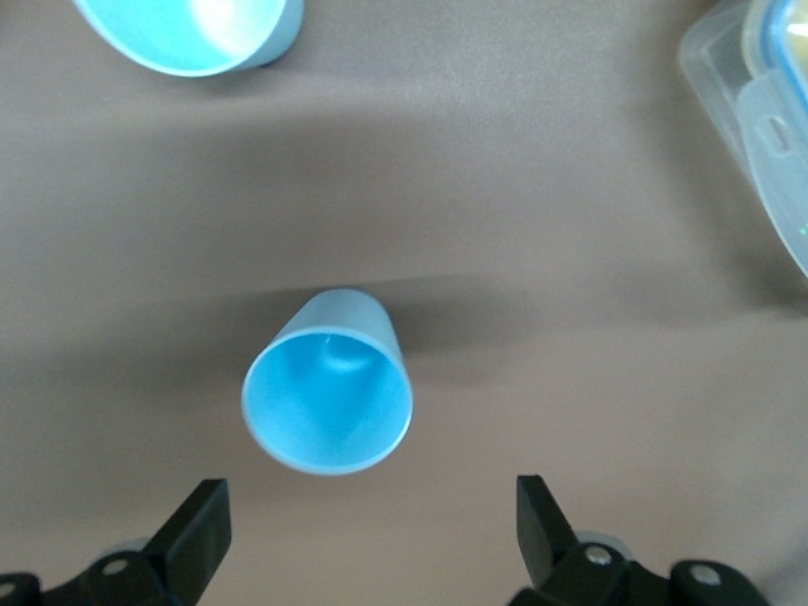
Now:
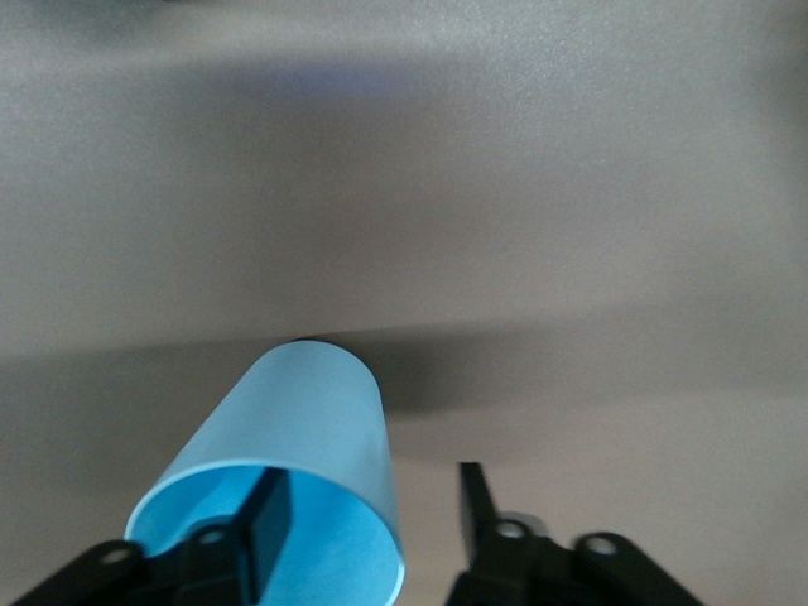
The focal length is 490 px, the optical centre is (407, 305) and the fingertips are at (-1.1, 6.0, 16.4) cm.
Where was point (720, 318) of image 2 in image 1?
[623, 271]
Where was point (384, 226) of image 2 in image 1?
[393, 210]
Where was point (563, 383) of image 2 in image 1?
[519, 320]
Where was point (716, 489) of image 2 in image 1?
[635, 401]
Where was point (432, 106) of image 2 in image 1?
[426, 130]
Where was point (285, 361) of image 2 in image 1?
[330, 296]
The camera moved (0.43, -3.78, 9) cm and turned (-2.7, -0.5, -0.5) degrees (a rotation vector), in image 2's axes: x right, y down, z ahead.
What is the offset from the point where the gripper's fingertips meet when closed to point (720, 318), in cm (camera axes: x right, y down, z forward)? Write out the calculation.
Same point in image 1: (623, 271)
Lens distortion: small
With the camera's turn undone = (623, 271) rotated by (2.7, 0.5, 0.5) degrees = (629, 249)
Parallax in x = 629 − 720 = -91 px
Pixels from centre = 629 − 407 = 222 px
Depth = (focal length × move right − pixels from centre × move ahead) / parallax = (490 × 0.43 − 222 × 9) / (-91) = (210.7 − 1998) / (-91) = -1787.3 / (-91) = 19.6 cm
Right of the camera = (x − centre x) × depth / focal length = (720 − 407) × 19.6 / 490 = 12.5 cm
Down from the camera = (y − centre y) × depth / focal length = (318 − 305) × 19.6 / 490 = 0.5 cm
From the fingertips = (right, down, depth) − fingertips = (12.5, 0.5, 19.6) − (-1.1, 6.0, 16.4) = (13.6, -5.5, 3.2) cm
Is that point where the fingertips would close? no
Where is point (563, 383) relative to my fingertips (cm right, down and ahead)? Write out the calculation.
Same point in image 1: (519, 320)
Lens distortion: small
With the camera's turn undone = (519, 320) rotated by (2.7, 0.5, 0.5) degrees = (523, 298)
Parallax in y = 298 − 383 = -85 px
Pixels from centre = 298 − 305 = -7 px
Depth = (focal length × move down − pixels from centre × move ahead) / parallax = (490 × (-3.78) − (-7) × 9) / (-85) = (-1852.2 − (-63)) / (-85) = -1789.2 / (-85) = 21.0 cm
Right of the camera = (x − centre x) × depth / focal length = (563 − 407) × 21.0 / 490 = 6.7 cm
Down from the camera = (y − centre y) × depth / focal length = (383 − 305) × 21.0 / 490 = 3.3 cm
From the fingertips = (right, down, depth) − fingertips = (6.7, 3.3, 21.0) − (-1.1, 6.0, 16.4) = (7.8, -2.7, 4.6) cm
Is that point where the fingertips would close? no
